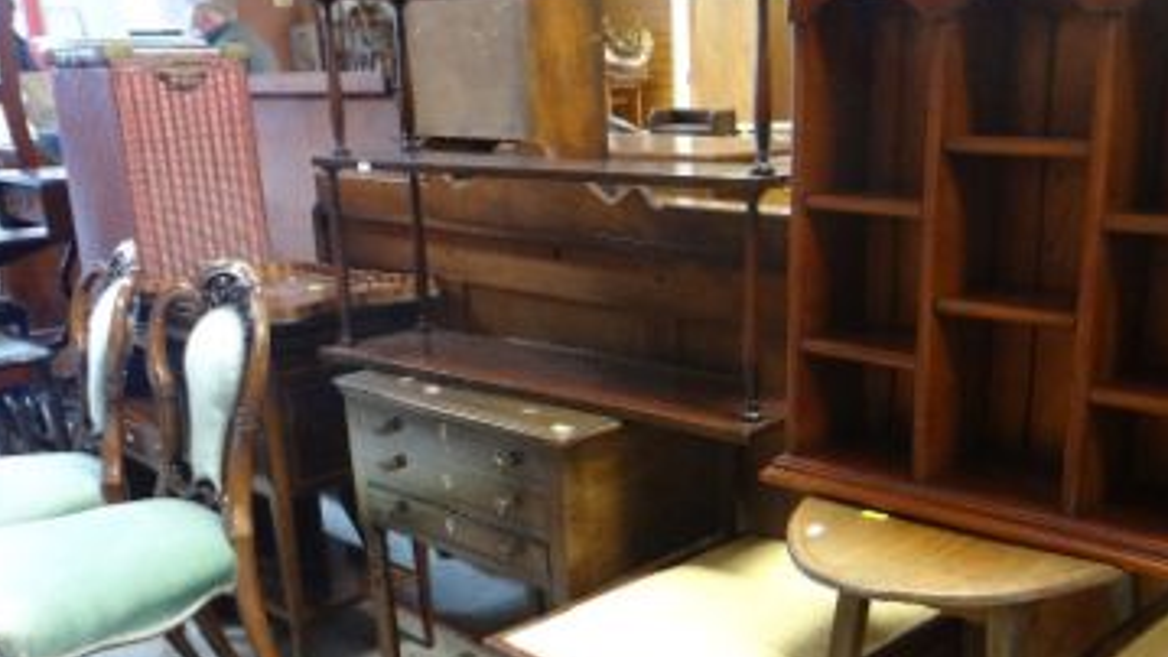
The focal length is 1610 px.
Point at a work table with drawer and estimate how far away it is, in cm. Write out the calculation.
Location: (518, 492)
Edge pixels: (356, 486), (730, 499)
Size in the image = sqrt((730 - 356)**2 + (499 - 486)**2) = 374 px
True size ~ 58.7 cm
Distance from the camera = focal length * true size / size in the image = 1610 * 58.7 / 374 = 252.7 cm
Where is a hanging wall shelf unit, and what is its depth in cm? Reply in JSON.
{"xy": [1075, 209], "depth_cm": 201.7}
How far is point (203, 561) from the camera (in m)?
2.86
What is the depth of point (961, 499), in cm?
199.7
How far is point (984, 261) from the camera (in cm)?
207.6
